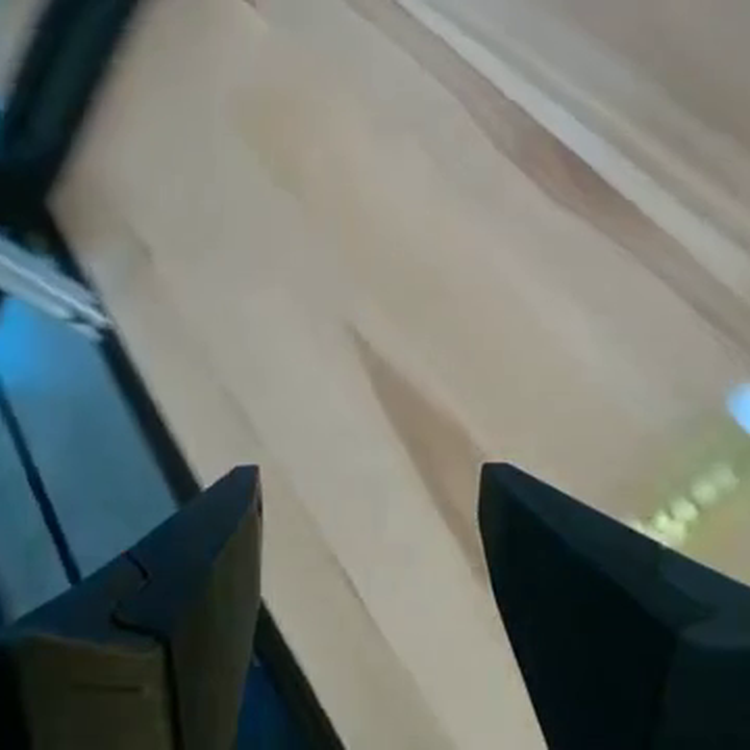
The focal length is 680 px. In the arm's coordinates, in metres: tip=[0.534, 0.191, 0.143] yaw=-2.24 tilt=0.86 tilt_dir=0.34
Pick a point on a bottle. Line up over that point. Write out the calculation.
Bottle: at (723, 478)
Going straight down, the gripper lands at: (659, 458)
Error right in the image ≈ 0.017 m
Error up in the image ≈ -0.005 m
Image right, in the arm's axes = (cos(yaw), sin(yaw)) = (cos(-2.24), sin(-2.24)) = (-0.620, -0.784)
Image up, in the arm's axes = (-sin(yaw), cos(yaw)) = (0.784, -0.620)
Move = error right × image right + error up × image up = 0.017 × (-0.620, -0.784) + (-0.005) × (0.784, -0.620) = (-0.014, -0.010) m
New position = tip + move = (0.534, 0.191) + (-0.014, -0.010) = (0.520, 0.181) m
Length of the move = √((-0.014)² + (-0.010)²) = 0.017 m
Already lined up (within 0.02 m)? 0.017 < 0.02, so yes
